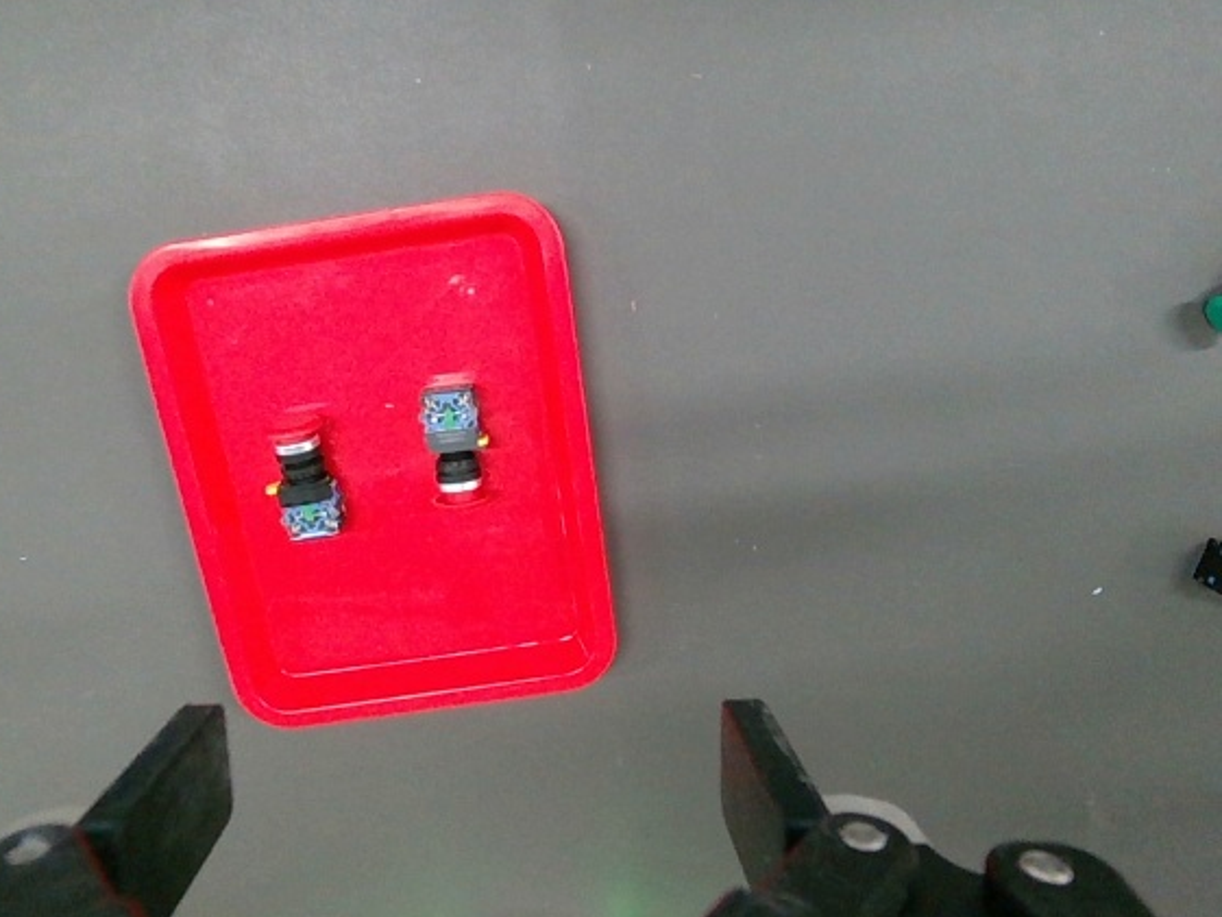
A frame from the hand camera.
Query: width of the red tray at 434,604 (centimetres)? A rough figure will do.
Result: 26 cm.
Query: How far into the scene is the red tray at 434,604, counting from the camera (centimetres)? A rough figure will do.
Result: 59 cm.
